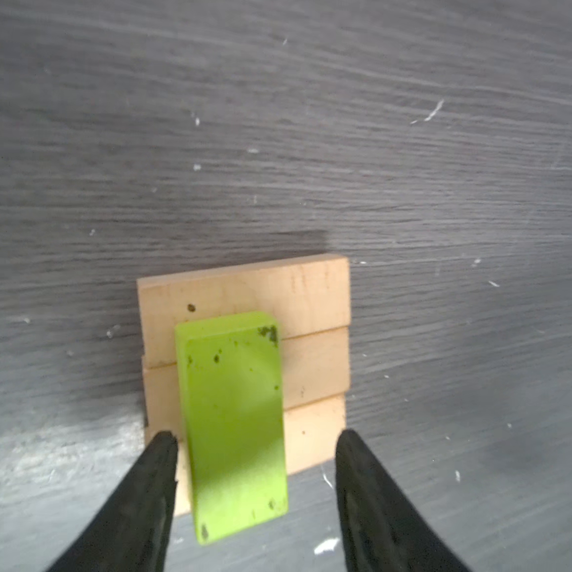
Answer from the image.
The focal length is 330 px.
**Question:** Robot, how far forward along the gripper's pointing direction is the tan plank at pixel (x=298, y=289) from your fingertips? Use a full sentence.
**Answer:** The approach depth from the fingertips to the tan plank at pixel (x=298, y=289) is about 39 millimeters.

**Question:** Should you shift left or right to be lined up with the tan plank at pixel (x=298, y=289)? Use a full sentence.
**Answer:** To line up with the tan plank at pixel (x=298, y=289), the gripper must shift right.

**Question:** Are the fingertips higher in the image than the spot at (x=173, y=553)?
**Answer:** Yes.

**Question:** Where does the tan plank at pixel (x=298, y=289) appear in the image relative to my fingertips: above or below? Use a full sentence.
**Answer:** The tan plank at pixel (x=298, y=289) appears above the fingertips in the image.

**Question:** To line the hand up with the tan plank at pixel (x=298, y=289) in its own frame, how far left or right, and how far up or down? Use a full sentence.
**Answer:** The alignment correction needed for the tan plank at pixel (x=298, y=289) in gripper coordinates is 17 millimeters to the right and 27 millimeters up.

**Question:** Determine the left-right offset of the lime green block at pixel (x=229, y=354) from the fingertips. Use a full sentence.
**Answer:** The left/right gap between the gripper fingers and the lime green block measures 6 millimeters to the left.

